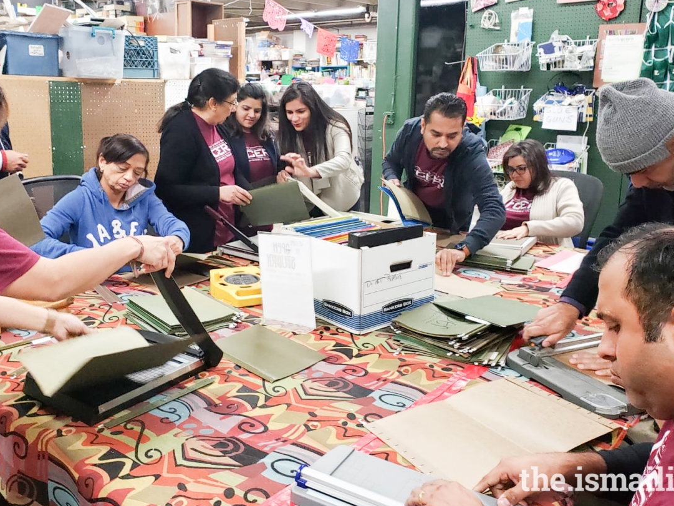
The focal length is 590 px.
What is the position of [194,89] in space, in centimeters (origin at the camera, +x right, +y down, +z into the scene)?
(-63, -72, 257)

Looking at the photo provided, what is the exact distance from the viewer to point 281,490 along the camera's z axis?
92cm

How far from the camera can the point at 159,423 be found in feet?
3.59

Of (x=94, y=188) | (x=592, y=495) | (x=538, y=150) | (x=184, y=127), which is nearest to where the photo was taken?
(x=592, y=495)

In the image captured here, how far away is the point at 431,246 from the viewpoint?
166 cm

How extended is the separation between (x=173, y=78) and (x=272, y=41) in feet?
23.9

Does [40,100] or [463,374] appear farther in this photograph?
[40,100]

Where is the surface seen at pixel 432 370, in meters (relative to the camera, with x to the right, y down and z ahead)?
(0.22, 0.27, 1.37)

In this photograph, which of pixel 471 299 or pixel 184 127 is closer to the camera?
pixel 471 299

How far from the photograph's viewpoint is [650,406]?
2.72 feet

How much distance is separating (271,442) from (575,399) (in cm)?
64

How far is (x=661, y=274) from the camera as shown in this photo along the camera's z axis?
0.80m

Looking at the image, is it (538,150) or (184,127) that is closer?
(184,127)

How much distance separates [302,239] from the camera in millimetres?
1530

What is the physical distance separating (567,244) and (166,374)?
7.31ft

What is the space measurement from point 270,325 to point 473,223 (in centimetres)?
147

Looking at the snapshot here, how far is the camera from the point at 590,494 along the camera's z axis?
1.19 m

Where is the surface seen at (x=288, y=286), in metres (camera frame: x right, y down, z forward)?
(-0.13, 0.09, 1.57)

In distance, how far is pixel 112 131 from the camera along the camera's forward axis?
4007 mm

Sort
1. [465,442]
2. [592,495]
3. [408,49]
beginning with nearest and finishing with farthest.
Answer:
[465,442] < [592,495] < [408,49]

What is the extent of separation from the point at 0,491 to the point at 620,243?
122cm

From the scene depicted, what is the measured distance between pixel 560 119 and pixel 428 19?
1.39 metres

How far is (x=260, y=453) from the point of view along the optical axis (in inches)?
40.0
